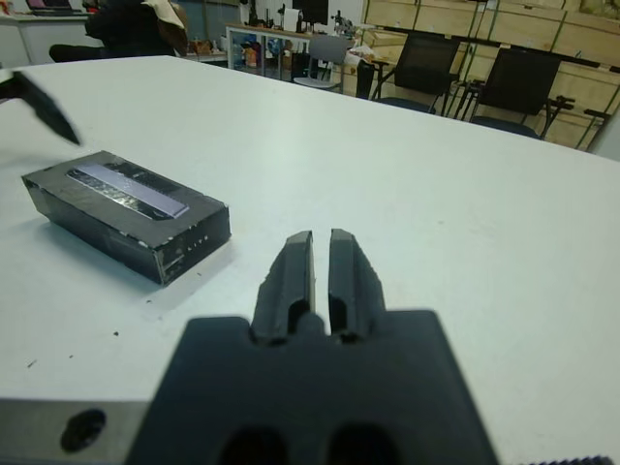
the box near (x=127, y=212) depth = 0.159 m
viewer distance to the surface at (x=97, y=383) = 0.111 m
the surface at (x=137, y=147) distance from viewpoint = 0.294 m
